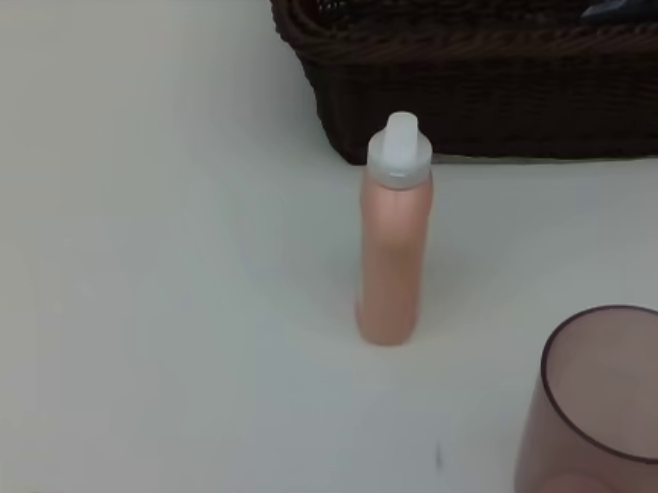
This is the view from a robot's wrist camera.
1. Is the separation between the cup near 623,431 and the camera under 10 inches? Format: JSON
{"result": false}
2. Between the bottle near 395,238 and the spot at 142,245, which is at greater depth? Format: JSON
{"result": "spot at 142,245"}
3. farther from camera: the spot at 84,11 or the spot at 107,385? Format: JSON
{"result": "spot at 84,11"}
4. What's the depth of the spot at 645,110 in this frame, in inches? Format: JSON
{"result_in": 20.7}
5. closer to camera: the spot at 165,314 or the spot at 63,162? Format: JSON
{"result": "spot at 165,314"}
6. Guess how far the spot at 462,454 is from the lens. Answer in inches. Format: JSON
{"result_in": 16.8}
